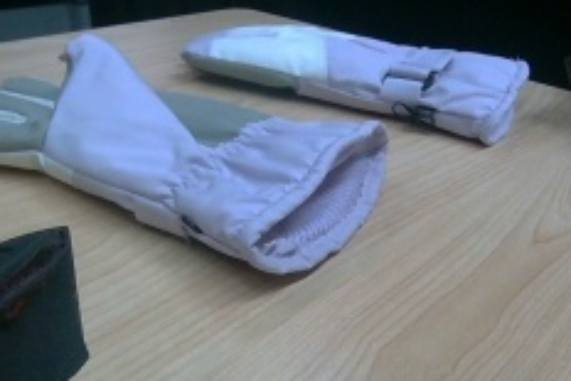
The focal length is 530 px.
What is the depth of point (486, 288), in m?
0.21
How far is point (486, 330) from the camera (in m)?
0.19
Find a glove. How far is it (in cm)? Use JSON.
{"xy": [444, 89], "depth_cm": 33.0}
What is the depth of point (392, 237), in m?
0.24
